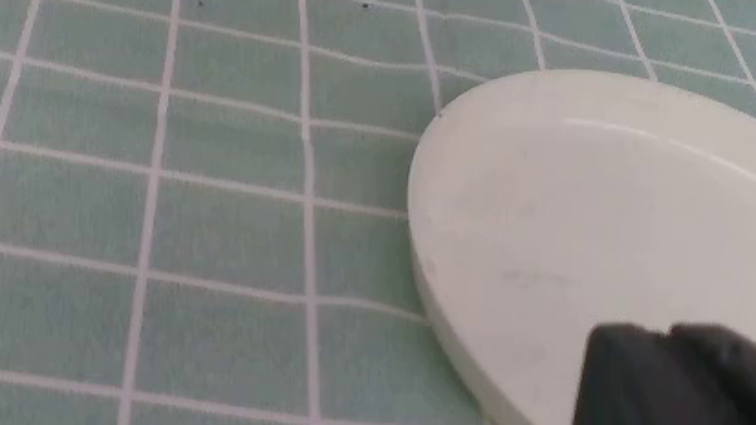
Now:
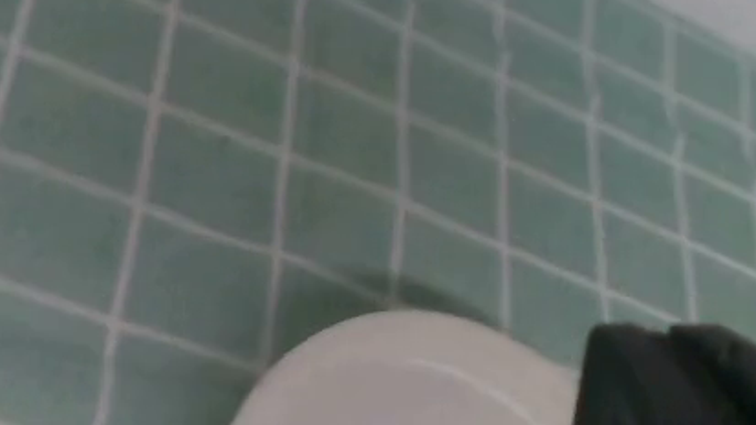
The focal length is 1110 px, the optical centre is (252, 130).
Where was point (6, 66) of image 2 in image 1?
out of view
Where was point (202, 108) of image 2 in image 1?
out of view
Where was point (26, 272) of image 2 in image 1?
[224, 91]
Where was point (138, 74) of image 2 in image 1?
out of view
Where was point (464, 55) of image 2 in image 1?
out of view
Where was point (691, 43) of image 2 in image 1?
out of view
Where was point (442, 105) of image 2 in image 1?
out of view
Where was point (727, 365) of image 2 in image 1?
on the gripper
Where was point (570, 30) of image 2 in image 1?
out of view
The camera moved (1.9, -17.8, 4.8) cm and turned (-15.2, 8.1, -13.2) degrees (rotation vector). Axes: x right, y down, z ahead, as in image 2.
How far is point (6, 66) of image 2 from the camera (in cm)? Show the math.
In image 1: out of view, so can't triangulate
Depth ≈ 38.5 cm
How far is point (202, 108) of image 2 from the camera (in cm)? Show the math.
In image 1: out of view, so can't triangulate
Depth ≈ 41.4 cm
